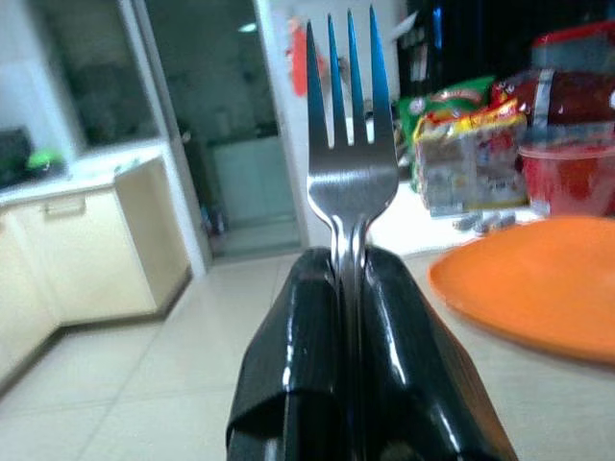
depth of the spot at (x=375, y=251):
8.9 cm
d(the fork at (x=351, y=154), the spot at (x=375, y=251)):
4.3 cm
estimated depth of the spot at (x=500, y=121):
50.0 cm
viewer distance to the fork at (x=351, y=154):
12.1 cm
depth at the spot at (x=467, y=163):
50.9 cm
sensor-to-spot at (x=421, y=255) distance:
44.3 cm
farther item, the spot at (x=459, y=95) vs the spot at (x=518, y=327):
The spot at (x=459, y=95)
